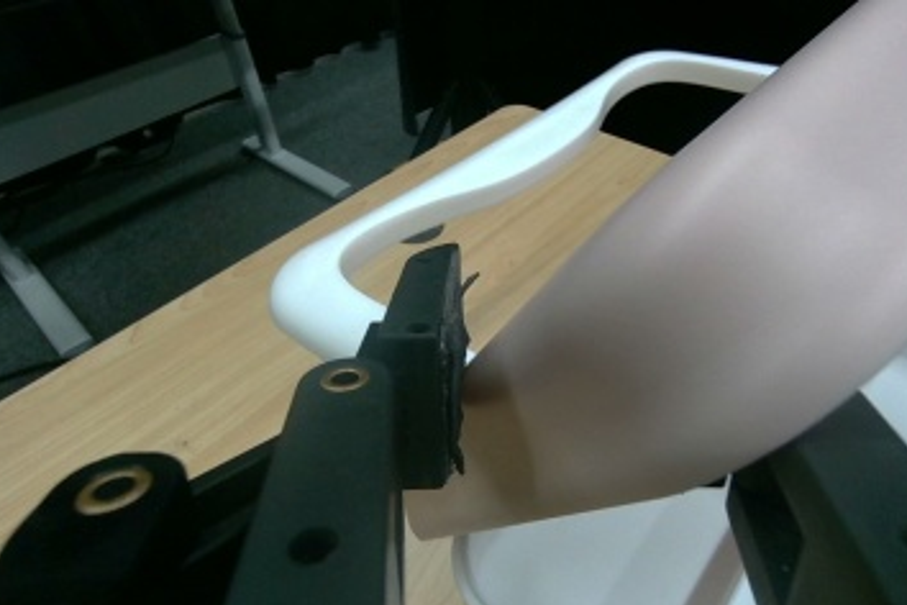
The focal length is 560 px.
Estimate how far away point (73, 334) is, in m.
1.25
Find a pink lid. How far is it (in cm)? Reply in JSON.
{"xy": [751, 308], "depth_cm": 6.1}
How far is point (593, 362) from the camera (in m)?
0.07
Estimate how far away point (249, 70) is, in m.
1.61
